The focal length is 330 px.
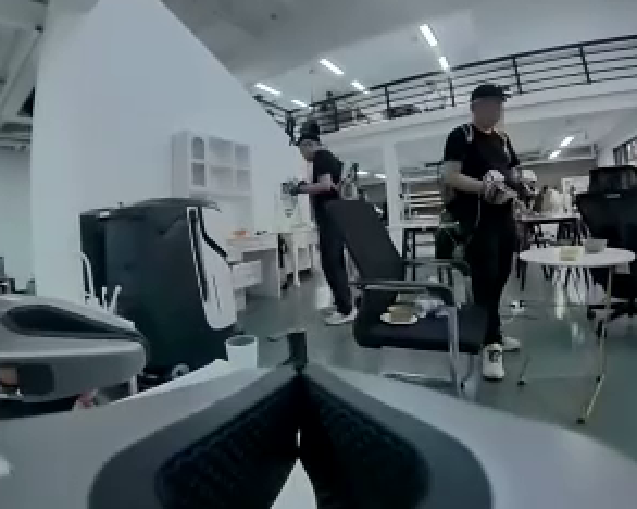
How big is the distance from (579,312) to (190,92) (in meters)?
4.180

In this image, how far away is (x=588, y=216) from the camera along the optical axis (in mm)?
1629

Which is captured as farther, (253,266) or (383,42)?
(383,42)

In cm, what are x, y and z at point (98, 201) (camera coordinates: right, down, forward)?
(-183.3, -40.2, 240.8)

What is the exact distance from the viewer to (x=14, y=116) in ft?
8.972

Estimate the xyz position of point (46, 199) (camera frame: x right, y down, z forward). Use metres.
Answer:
(-1.561, -0.273, 1.542)

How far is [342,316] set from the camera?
2.888 metres

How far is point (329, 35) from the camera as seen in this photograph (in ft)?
18.652

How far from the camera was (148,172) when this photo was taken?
2.843 m

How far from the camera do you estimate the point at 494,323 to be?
68.20 inches

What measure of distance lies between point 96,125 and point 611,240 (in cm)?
383.2

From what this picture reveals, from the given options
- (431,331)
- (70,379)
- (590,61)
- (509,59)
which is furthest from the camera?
(509,59)

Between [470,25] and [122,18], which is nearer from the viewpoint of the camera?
[122,18]

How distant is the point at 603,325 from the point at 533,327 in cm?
45.7

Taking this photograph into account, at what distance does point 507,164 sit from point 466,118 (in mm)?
3740

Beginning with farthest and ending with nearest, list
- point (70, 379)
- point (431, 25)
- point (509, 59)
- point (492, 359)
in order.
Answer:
point (431, 25)
point (509, 59)
point (492, 359)
point (70, 379)

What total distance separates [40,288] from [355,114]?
19.832ft

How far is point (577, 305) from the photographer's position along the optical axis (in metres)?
2.278

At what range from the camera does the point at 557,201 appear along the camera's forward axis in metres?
5.786

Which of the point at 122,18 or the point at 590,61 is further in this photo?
the point at 590,61

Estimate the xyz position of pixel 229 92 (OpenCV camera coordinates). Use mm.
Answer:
(-1107, -1989, 3673)

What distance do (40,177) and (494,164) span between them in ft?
8.643

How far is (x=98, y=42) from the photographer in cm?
225.3
